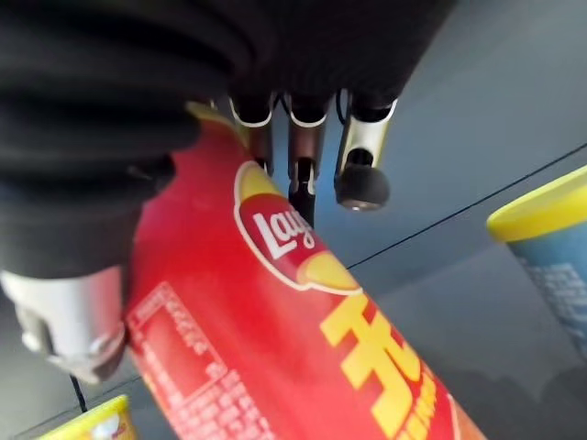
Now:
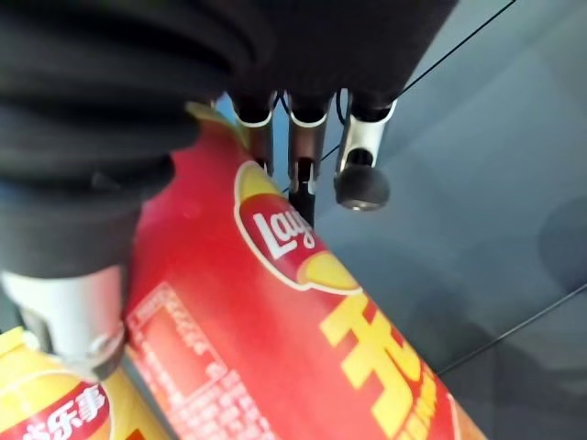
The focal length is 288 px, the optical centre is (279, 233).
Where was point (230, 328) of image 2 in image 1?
moved
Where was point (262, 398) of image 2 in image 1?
moved
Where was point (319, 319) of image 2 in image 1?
moved
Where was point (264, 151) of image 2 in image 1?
on the gripper
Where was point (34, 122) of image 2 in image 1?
on the gripper
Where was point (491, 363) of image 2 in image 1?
out of view
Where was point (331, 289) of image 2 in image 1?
on the gripper
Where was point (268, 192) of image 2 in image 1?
on the gripper
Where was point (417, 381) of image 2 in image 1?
on the gripper
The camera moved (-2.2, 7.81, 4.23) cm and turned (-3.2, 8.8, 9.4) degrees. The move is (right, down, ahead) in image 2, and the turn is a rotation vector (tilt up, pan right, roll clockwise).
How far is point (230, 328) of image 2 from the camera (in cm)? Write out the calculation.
In image 1: it moved, so can't triangulate
Depth ≈ 6.8 cm
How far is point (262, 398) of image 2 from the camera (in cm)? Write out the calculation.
In image 1: it moved, so can't triangulate
Depth ≈ 6.4 cm
